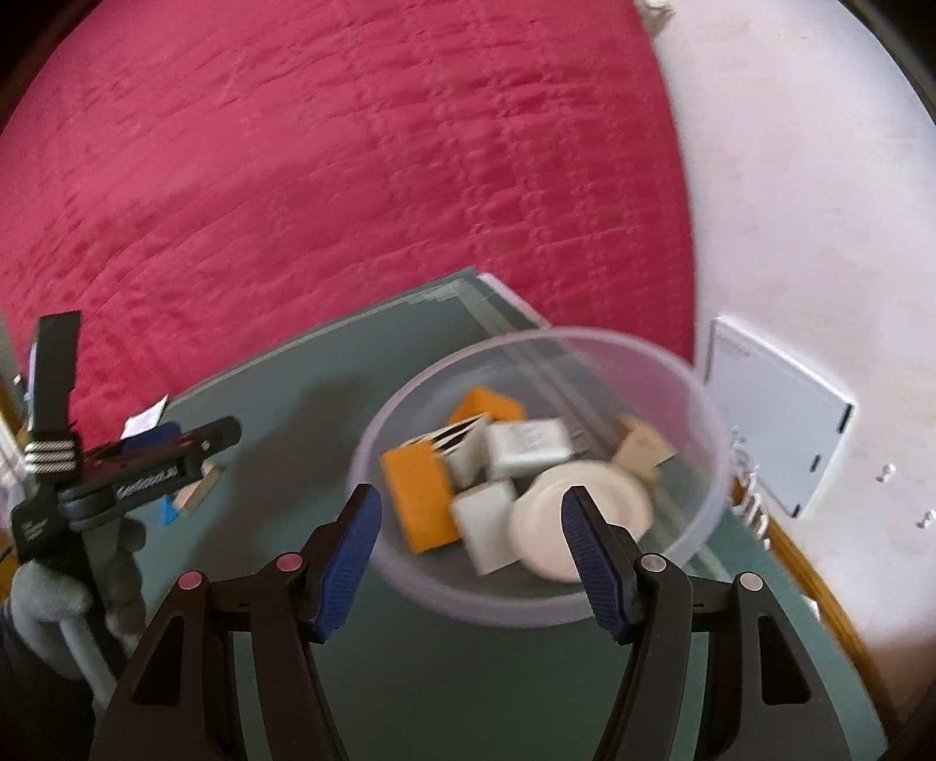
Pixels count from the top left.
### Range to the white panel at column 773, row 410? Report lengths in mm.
567 mm.

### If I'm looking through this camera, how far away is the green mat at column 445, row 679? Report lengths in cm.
12.8 cm.

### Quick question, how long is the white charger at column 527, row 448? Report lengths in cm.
4.8 cm.

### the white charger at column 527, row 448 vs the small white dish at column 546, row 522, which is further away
The white charger.

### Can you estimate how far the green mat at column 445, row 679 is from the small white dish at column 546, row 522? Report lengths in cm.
9.1 cm.

